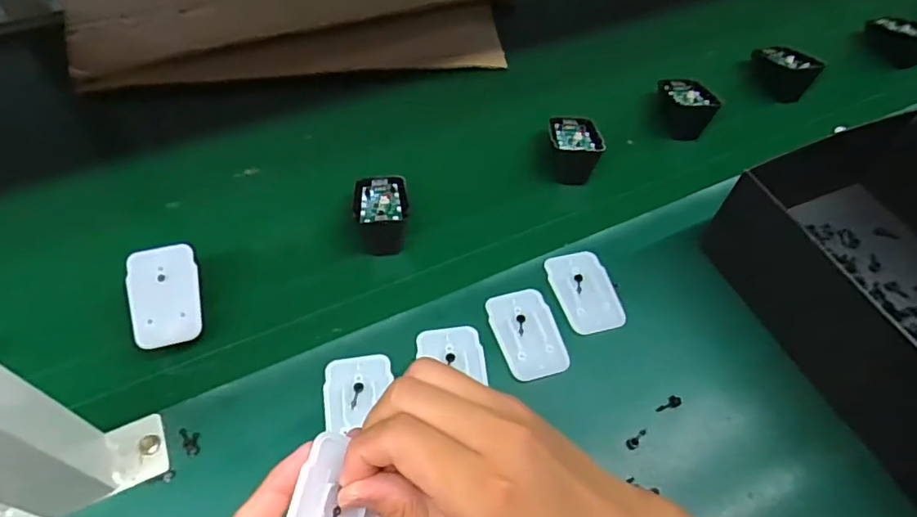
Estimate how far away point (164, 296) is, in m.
0.381
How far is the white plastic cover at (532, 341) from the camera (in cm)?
40.1
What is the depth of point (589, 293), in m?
0.421
